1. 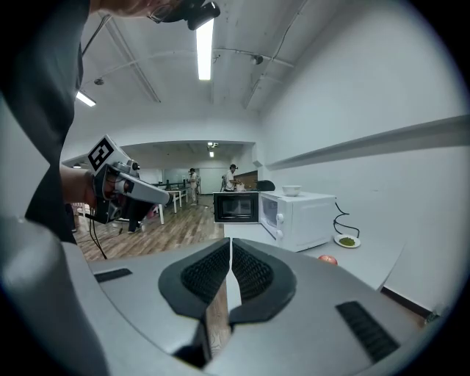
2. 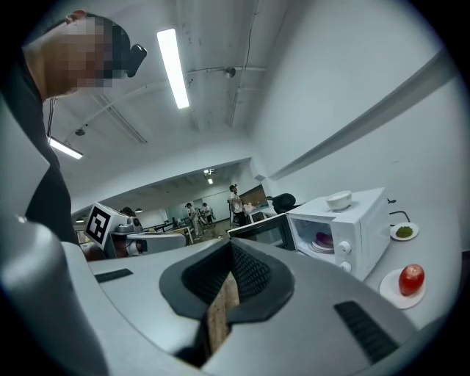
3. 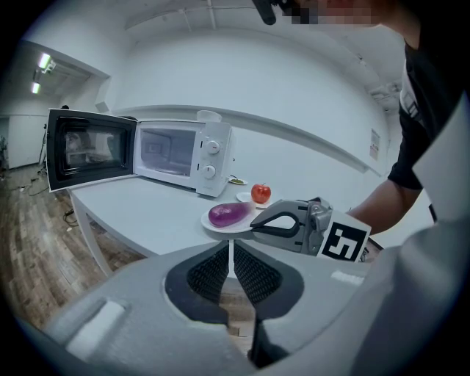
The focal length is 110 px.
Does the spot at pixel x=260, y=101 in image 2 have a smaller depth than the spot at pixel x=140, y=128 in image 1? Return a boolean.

true

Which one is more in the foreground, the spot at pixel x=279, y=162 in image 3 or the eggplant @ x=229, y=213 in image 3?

the eggplant @ x=229, y=213 in image 3

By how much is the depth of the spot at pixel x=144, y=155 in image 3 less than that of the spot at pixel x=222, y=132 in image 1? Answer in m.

2.32 m

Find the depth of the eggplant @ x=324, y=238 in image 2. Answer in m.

0.42 m

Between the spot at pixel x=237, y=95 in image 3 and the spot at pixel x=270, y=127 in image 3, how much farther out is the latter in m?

0.21 m

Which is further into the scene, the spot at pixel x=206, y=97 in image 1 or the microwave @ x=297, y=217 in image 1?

the spot at pixel x=206, y=97 in image 1

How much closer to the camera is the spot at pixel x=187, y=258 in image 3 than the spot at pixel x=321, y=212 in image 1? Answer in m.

0.36 m

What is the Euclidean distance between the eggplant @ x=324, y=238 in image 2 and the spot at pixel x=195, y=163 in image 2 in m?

2.75 m

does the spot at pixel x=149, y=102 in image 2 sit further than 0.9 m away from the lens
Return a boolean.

true

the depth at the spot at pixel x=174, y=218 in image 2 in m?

4.66 m

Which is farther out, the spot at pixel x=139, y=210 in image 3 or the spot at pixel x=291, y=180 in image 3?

the spot at pixel x=291, y=180 in image 3

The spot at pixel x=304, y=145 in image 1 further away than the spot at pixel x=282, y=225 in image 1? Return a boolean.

true

